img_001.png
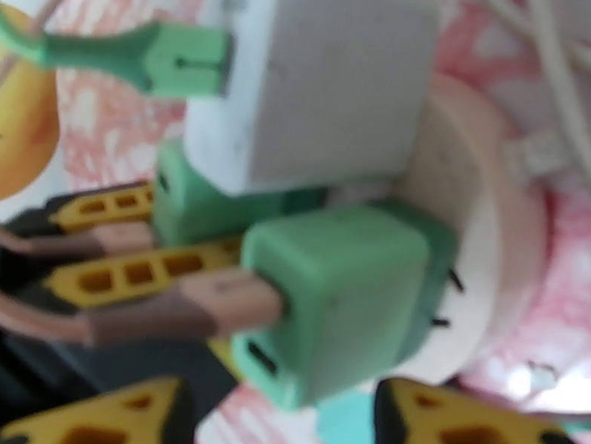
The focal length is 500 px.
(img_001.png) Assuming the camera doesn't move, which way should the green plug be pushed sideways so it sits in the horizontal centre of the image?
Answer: Right
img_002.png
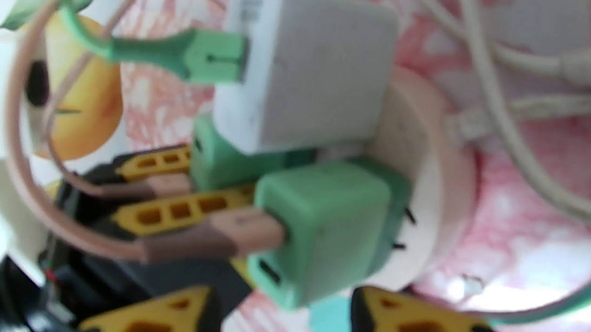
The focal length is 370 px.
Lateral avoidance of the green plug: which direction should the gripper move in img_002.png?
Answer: Right
